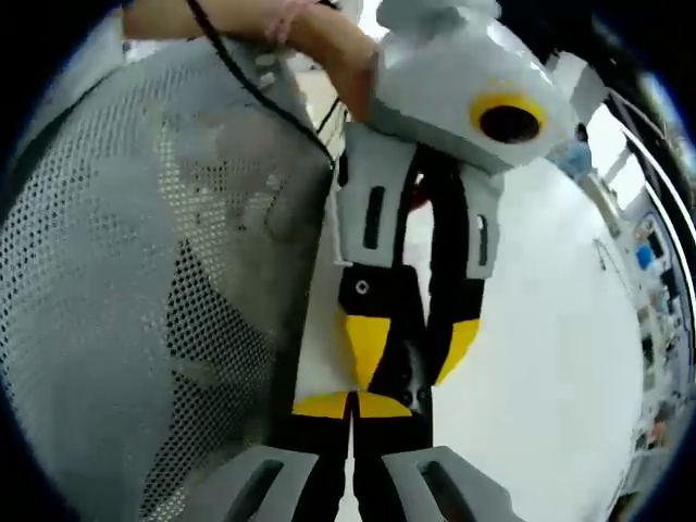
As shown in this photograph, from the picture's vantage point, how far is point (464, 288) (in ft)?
0.355

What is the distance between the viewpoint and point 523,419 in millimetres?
137

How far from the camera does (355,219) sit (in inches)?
3.62

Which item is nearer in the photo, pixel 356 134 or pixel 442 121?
pixel 442 121

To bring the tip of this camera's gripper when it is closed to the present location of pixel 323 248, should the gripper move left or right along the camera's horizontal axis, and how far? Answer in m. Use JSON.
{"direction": "left", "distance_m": 0.029}

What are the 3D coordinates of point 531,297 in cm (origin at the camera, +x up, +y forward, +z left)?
(-2.0, 19.6, -20.2)

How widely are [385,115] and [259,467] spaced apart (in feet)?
0.398

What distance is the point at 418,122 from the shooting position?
0.067m

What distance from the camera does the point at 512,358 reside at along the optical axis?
0.160 m

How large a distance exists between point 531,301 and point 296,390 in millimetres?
245

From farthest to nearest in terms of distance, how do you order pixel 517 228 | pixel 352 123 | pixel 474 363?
pixel 517 228
pixel 474 363
pixel 352 123

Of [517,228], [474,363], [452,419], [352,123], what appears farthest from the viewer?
[517,228]

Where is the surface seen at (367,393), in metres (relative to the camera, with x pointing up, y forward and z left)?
(-0.056, 0.104, -0.009)

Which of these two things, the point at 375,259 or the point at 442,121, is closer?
the point at 442,121

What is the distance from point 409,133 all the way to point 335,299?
10.6cm

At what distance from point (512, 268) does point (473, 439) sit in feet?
0.585

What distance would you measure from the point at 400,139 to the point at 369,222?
42 mm

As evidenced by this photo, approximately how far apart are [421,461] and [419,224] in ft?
0.601

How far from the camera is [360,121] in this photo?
85mm

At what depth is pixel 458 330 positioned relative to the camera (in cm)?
11.1

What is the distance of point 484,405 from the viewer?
5.45 inches

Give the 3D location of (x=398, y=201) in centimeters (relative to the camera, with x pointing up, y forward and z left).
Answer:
(3.3, 9.3, -2.1)

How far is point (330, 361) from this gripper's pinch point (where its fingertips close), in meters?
0.024

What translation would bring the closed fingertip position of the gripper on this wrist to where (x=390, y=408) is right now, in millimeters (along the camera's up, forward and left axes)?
(1, -42, -7)

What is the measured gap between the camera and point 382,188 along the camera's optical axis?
0.091 meters

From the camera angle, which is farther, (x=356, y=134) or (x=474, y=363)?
(x=474, y=363)

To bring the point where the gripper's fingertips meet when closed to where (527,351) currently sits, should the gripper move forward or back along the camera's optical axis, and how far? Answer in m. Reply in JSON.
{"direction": "forward", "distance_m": 0.039}
